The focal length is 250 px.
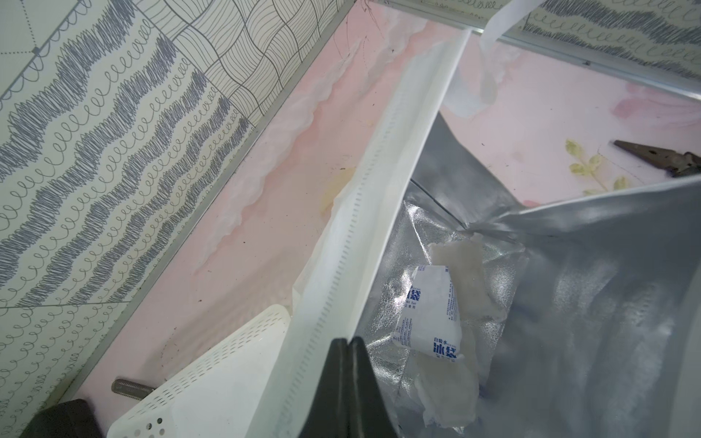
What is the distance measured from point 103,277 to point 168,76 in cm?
34.1

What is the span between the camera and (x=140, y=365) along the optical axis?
431mm

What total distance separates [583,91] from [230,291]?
61.9 centimetres

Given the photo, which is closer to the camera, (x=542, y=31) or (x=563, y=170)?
(x=563, y=170)

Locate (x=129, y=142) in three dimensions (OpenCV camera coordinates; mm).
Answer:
(-315, -97, 357)

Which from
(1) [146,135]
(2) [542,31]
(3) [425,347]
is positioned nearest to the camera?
(3) [425,347]

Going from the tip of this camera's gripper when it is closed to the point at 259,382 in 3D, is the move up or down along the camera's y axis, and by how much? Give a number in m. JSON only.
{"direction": "down", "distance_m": 0.187}

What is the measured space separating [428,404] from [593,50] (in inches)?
22.90

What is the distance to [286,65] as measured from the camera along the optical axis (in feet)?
1.655

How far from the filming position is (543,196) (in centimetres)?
33.6

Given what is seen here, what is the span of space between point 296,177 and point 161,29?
0.256 m

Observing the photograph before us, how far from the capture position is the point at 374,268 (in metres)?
0.098

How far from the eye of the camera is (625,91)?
0.342m

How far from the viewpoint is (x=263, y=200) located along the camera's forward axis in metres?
0.450

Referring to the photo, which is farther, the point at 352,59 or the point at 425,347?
the point at 352,59

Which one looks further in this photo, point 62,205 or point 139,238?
point 139,238

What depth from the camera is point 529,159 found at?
352mm

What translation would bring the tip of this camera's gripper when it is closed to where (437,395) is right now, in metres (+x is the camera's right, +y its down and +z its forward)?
(0.110, 0.155, 0.200)

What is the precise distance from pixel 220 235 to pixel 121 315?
26.1 cm

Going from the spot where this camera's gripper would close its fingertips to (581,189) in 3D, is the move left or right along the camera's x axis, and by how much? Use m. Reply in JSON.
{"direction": "right", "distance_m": 0.314}

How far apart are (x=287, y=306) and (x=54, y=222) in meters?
0.335

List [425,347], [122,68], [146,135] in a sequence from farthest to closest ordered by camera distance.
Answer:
[146,135]
[122,68]
[425,347]

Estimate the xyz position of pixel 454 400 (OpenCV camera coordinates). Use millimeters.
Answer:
(126, 204, 286)

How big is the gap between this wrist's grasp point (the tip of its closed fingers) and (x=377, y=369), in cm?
28.8

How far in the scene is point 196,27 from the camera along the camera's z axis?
0.351 meters

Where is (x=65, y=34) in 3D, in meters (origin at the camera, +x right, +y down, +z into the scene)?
(-0.302, -0.180, 0.264)

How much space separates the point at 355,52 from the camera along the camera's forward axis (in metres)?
0.480
